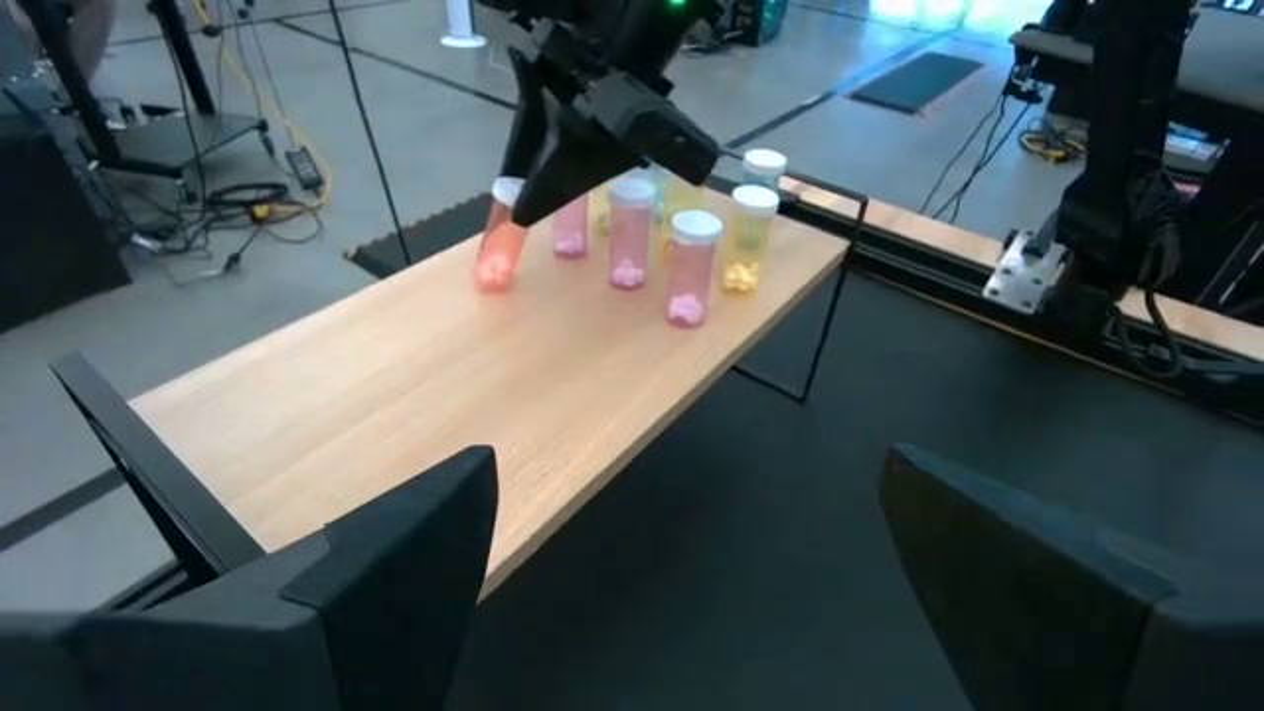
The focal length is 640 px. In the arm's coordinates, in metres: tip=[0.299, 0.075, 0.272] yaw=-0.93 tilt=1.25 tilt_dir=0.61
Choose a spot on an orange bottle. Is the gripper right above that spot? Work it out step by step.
Orange bottle: pixel (500, 249)
Going straight down, the gripper lands: below the picture
Error right in the picture ≈ -0.084 m
Error up in the picture ≈ 0.270 m
Picture right, in the arm's axes = (cos(yaw), sin(yaw)) = (cos(-0.93), sin(-0.93)) = (0.598, -0.802)
Picture up, in the arm's axes = (-sin(yaw), cos(yaw)) = (0.802, 0.598)
Move = error right × picture right + error up × picture up = -0.084 × (0.598, -0.802) + 0.270 × (0.802, 0.598) = (0.166, 0.229) m
New position = tip + move = (0.299, 0.075) + (0.166, 0.229) = (0.465, 0.304) m
Length of the move = √(0.166² + 0.229²) = 0.283 m
Lined up (within 0.02 m)? 0.283 ≥ 0.02, so no
